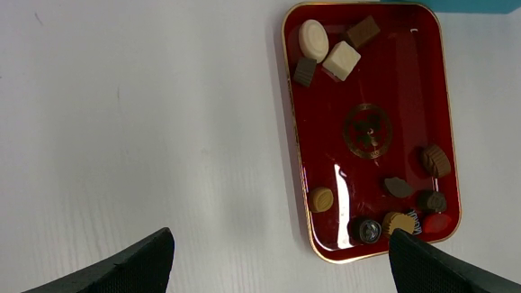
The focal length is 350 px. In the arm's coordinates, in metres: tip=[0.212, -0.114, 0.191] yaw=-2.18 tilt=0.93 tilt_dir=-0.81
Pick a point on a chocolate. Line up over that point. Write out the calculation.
Chocolate: at (307, 64)
Spot straight below the gripper: (233, 222)
Error right in the picture ≈ 0.063 m
Error up in the picture ≈ 0.142 m
Picture right, in the arm's axes = (cos(yaw), sin(yaw)) = (cos(-2.18), sin(-2.18)) = (-0.572, -0.820)
Picture up, in the arm's axes = (-sin(yaw), cos(yaw)) = (0.820, -0.572)
Move = error right × picture right + error up × picture up = 0.063 × (-0.572, -0.820) + 0.142 × (0.820, -0.572) = (0.080, -0.133) m
New position = tip + move = (0.212, -0.114) + (0.080, -0.133) = (0.292, -0.247) m
Length of the move = √(0.080² + (-0.133)²) = 0.155 m
Lined up before the move (within 0.02 m)? 0.155 ≥ 0.02, so no
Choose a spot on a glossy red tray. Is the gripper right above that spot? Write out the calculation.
Glossy red tray: at (394, 88)
Spot straight below the gripper: (233, 222)
Error right in the picture ≈ 0.159 m
Error up in the picture ≈ 0.132 m
Picture right, in the arm's axes = (cos(yaw), sin(yaw)) = (cos(-2.18), sin(-2.18)) = (-0.572, -0.820)
Picture up, in the arm's axes = (-sin(yaw), cos(yaw)) = (0.820, -0.572)
Move = error right × picture right + error up × picture up = 0.159 × (-0.572, -0.820) + 0.132 × (0.820, -0.572) = (0.017, -0.206) m
New position = tip + move = (0.212, -0.114) + (0.017, -0.206) = (0.229, -0.320) m
Length of the move = √(0.017² + (-0.206)²) = 0.207 m
Lined up (within 0.02 m)? 0.207 ≥ 0.02, so no
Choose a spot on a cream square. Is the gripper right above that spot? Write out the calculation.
Cream square: at (343, 59)
Spot straight below the gripper: (233, 222)
Error right in the picture ≈ 0.096 m
Error up in the picture ≈ 0.149 m
Picture right, in the arm's axes = (cos(yaw), sin(yaw)) = (cos(-2.18), sin(-2.18)) = (-0.572, -0.820)
Picture up, in the arm's axes = (-sin(yaw), cos(yaw)) = (0.820, -0.572)
Move = error right × picture right + error up × picture up = 0.096 × (-0.572, -0.820) + 0.149 × (0.820, -0.572) = (0.067, -0.164) m
New position = tip + move = (0.212, -0.114) + (0.067, -0.164) = (0.279, -0.278) m
Length of the move = √(0.067² + (-0.164)²) = 0.177 m
Lined up (within 0.02 m)? 0.177 ≥ 0.02, so no
